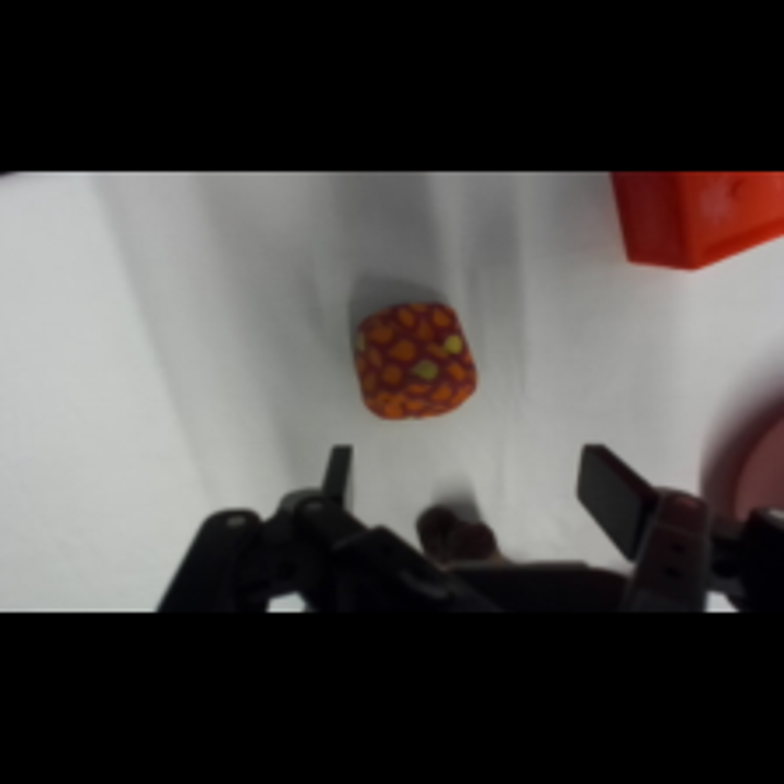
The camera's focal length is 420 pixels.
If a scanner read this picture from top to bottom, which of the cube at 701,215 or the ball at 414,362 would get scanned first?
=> the cube
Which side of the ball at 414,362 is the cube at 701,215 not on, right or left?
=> left
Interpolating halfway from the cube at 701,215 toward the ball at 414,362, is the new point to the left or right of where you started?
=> left
